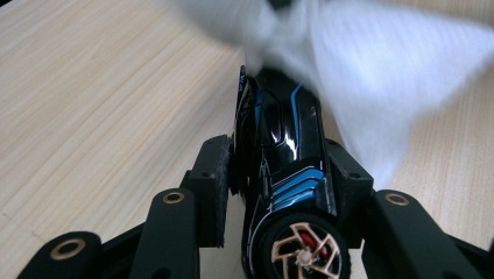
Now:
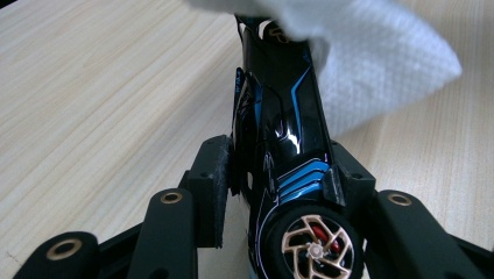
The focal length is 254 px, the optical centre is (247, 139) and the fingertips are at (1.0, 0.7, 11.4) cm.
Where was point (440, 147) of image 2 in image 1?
[438, 145]
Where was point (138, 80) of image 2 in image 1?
[145, 70]
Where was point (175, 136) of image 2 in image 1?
[176, 132]
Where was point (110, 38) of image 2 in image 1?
[117, 29]
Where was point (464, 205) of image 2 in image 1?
[459, 203]
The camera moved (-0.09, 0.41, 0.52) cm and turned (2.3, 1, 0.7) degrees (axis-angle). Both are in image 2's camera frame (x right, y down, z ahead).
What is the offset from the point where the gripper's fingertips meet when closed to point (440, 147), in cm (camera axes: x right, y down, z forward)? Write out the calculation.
Same point in image 1: (438, 145)
Lens distortion: small
With the camera's turn undone = (438, 145) rotated by (-2.3, -1, -0.7) degrees = (432, 153)
Disparity in x = 432 - 440 = -8 px, too small to triangulate
Depth ≈ 14.8 cm
Right of the camera ≈ 11.4 cm
Down from the camera ≈ 0.4 cm
From the fingertips = (right, down, depth) - fingertips = (11.4, 0.4, 14.8) - (1.0, 0.7, 11.4) = (10.4, -0.3, 3.4) cm
Would the fingertips close on that exact spot? no
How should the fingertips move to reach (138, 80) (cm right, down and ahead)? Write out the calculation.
Same point in image 1: (145, 70)
Lens distortion: small
With the camera's turn undone = (145, 70) rotated by (-2.3, -1, -0.7) degrees = (140, 82)
Disparity in x = 140 - 138 = 2 px, too small to triangulate
Depth ≈ 19.9 cm
Right of the camera = (x - centre x) · depth / focal length = (138 - 247) · 19.9 / 254 = -8.5 cm
Down from the camera = (y - centre y) · depth / focal length = (80 - 139) · 19.9 / 254 = -4.6 cm
From the fingertips = (right, down, depth) - fingertips = (-8.5, -4.6, 19.9) - (1.0, 0.7, 11.4) = (-9.5, -5.3, 8.5) cm
Would the fingertips close on that exact spot? no
